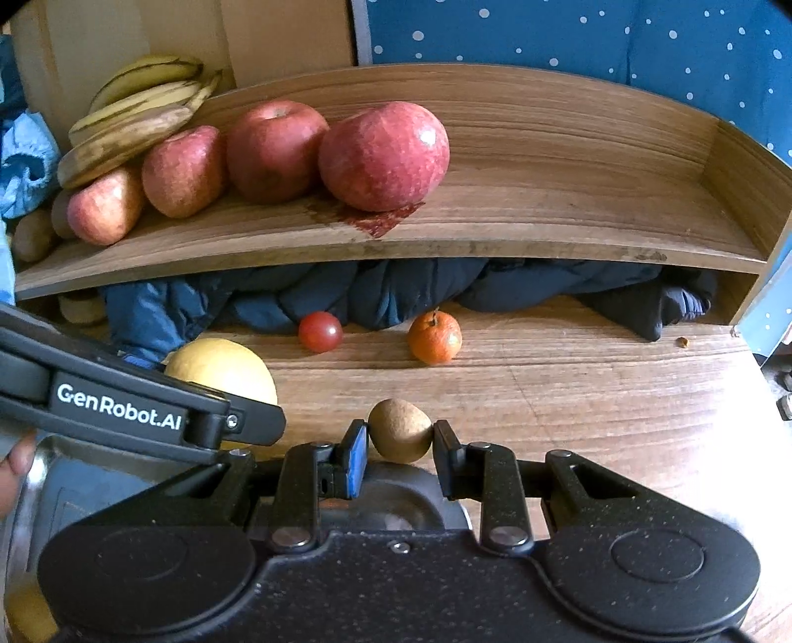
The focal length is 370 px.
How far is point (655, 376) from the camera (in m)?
0.190
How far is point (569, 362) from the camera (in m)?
0.203
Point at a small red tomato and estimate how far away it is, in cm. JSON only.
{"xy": [320, 333], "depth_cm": 20.9}
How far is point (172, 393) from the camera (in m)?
0.082
